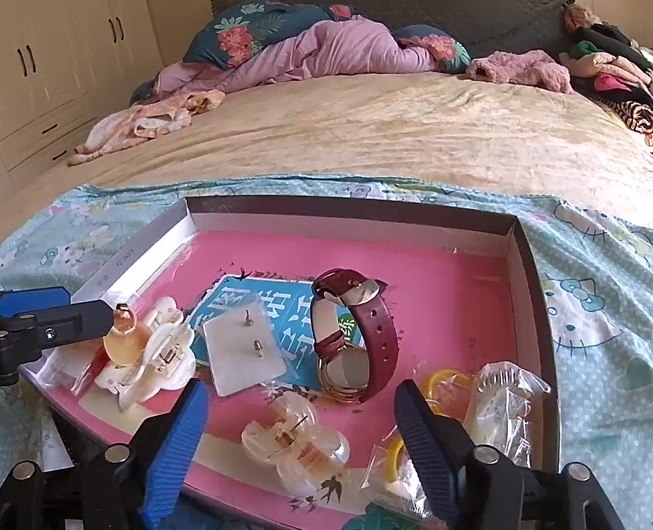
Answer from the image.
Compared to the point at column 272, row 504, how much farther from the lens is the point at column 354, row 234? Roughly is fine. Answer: about 16 cm
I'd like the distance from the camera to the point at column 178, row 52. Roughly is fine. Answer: about 222 cm
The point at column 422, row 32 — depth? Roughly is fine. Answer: about 113 cm
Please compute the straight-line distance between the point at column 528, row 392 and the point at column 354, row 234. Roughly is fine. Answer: about 19 cm
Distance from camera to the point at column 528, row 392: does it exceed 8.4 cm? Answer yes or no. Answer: yes
